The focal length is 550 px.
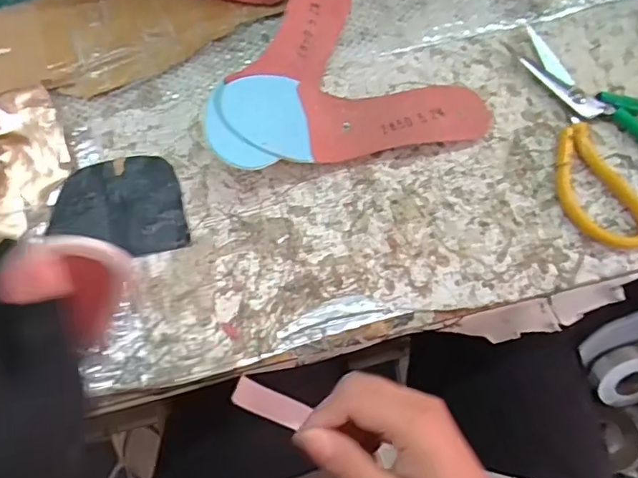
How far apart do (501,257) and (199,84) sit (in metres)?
0.271

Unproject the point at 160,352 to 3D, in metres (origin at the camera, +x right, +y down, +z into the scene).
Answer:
(-0.111, 0.079, 0.374)

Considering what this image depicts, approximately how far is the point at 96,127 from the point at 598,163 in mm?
388

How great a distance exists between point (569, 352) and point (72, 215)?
426 millimetres

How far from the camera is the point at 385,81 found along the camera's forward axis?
17.82 inches

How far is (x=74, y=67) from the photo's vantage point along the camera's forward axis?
429 mm

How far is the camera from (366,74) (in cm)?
45.4

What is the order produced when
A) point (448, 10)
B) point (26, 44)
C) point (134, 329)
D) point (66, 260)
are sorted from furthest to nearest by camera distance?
point (448, 10) → point (26, 44) → point (134, 329) → point (66, 260)

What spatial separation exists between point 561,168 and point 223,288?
27.1cm

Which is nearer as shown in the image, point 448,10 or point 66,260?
point 66,260

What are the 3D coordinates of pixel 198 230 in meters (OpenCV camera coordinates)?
(-0.089, -0.007, 0.402)

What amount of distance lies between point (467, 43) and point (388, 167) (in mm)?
135

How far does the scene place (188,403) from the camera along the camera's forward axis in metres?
0.474

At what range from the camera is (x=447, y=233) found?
1.369ft

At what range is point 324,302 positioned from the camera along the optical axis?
39.2 cm

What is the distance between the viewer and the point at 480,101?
44.9cm

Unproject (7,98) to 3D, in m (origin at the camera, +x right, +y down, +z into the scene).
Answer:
(-0.245, -0.111, 0.414)

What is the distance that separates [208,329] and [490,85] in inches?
11.74

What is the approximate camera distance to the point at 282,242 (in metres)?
0.406

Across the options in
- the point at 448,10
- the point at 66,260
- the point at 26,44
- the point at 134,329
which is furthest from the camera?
the point at 448,10

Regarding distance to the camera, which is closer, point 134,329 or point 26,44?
point 134,329

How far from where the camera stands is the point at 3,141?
0.410 m

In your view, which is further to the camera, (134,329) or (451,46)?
(451,46)
